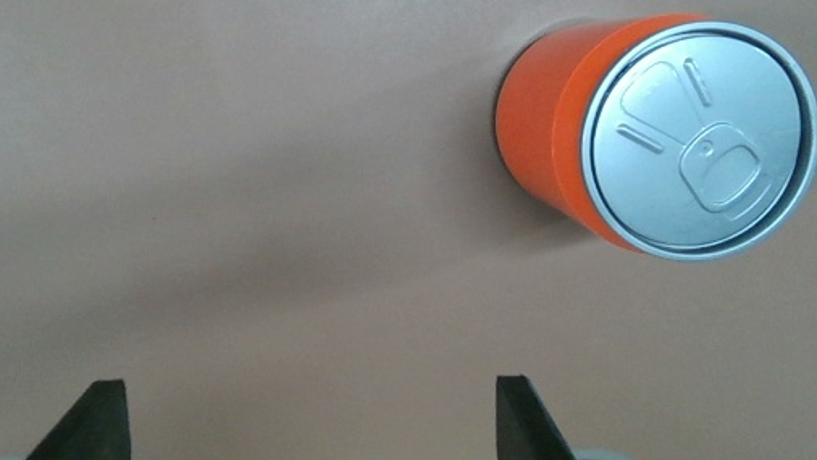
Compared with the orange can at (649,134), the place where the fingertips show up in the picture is lower.
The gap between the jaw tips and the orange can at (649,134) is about 0.346 metres.
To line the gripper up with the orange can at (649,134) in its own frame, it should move 0.215 metres to the right and 0.046 metres up.
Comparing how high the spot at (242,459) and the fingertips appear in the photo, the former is lower.
